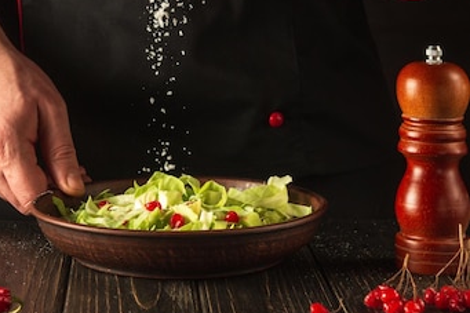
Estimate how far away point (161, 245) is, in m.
1.10
